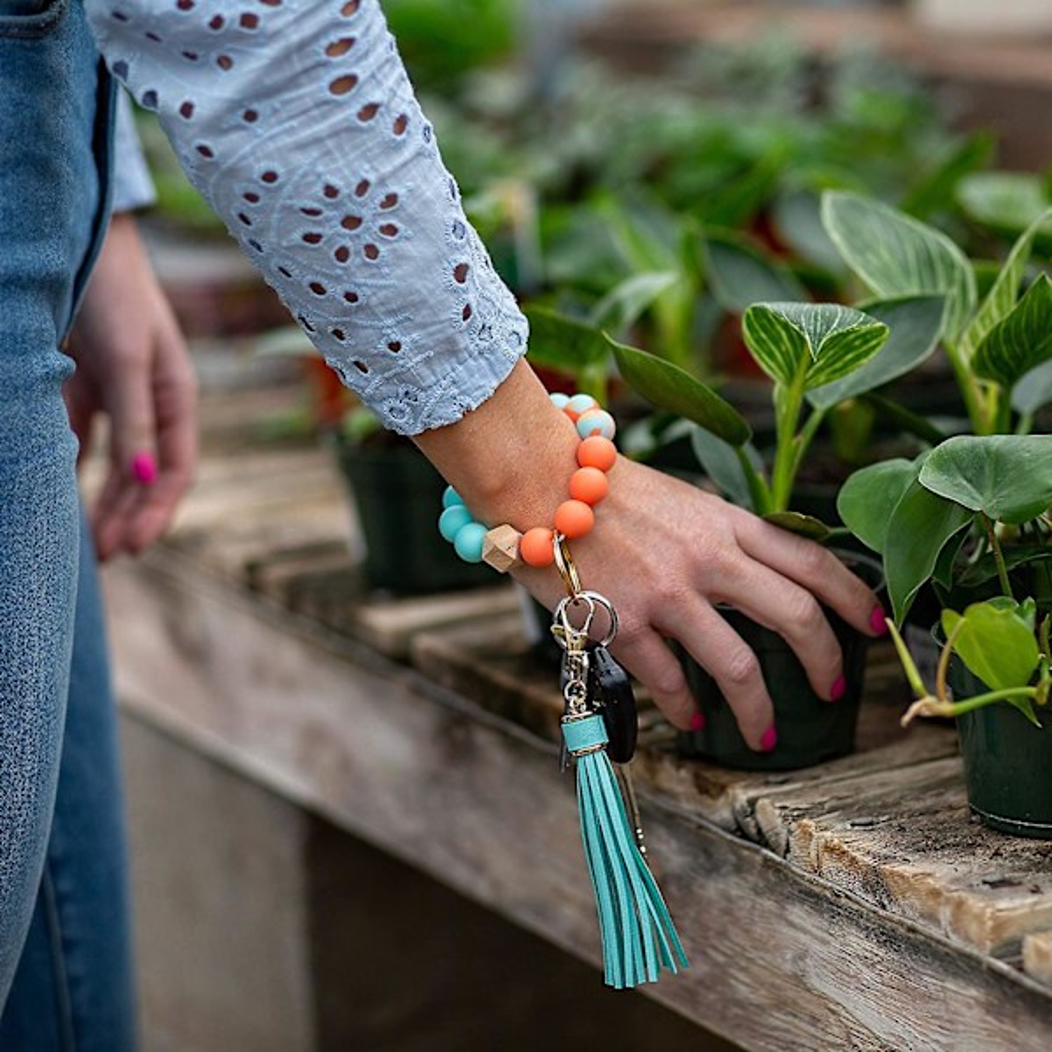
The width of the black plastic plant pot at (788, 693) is 11 cm.
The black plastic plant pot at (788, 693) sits 117 cm from the camera.
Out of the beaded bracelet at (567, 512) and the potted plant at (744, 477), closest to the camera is the beaded bracelet.
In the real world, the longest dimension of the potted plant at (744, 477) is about 20 cm.
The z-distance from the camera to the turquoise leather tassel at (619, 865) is 108 cm.
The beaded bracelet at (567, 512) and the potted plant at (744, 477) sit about 20 cm from each other.
